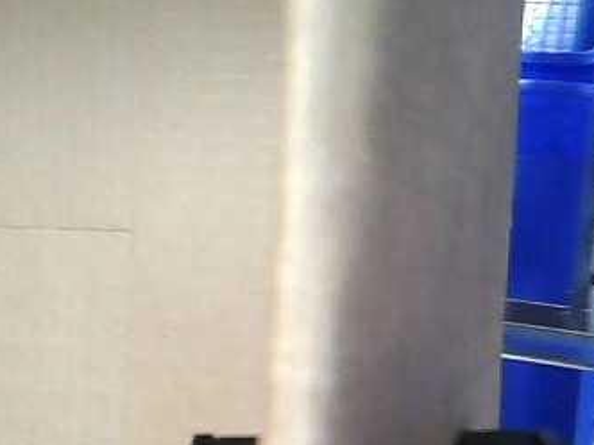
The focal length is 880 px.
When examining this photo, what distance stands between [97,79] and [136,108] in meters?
0.020

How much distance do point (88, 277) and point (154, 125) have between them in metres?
0.063

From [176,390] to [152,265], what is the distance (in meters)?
0.048

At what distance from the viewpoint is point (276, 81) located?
1.072 feet

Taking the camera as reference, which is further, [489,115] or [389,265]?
[489,115]

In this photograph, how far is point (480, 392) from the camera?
13.0 cm

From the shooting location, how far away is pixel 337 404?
7.8 centimetres

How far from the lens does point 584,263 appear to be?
0.465m

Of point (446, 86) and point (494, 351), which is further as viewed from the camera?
point (494, 351)

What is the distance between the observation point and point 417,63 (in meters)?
0.090

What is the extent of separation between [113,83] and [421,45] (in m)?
0.272

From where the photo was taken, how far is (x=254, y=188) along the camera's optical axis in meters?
0.329

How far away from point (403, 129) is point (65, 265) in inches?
11.13

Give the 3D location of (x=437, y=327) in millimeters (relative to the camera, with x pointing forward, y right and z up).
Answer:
(102, 16, -12)

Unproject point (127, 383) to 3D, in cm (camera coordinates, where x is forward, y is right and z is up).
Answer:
(33.9, -6.3, -6.0)

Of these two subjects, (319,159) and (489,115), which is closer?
(319,159)

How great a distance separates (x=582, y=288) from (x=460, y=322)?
14.59 inches

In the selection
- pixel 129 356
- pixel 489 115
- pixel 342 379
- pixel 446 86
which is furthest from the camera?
pixel 129 356

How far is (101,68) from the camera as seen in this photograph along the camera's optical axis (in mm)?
349

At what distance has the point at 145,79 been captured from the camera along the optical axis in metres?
0.343

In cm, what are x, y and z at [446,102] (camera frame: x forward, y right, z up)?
(10.2, 1.7, 1.4)

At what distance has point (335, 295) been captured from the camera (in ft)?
0.258

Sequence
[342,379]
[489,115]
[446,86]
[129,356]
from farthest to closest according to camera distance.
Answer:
[129,356] > [489,115] > [446,86] > [342,379]
